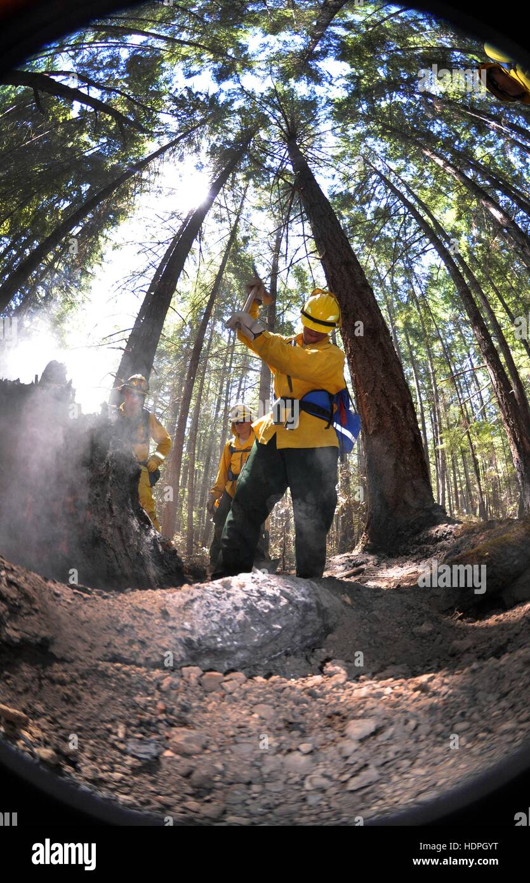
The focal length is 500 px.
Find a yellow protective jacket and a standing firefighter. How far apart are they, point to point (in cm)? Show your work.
Yellow protective jacket: at (303, 382), depth: about 324.5 cm
Standing firefighter: at (289, 439), depth: about 310.9 cm
Gap across the image: about 38.1 cm
Depth gap = 324.5 - 310.9 = 13.6 cm
Distance = sqrt(gap across the image^2 + depth gap^2) = sqrt(38.1^2 + 13.6^2) = 40.5 cm
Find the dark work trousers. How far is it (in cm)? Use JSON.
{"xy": [267, 493], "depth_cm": 310.3}
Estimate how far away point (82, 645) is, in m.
1.668
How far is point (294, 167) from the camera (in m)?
2.521
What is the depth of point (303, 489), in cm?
311.3
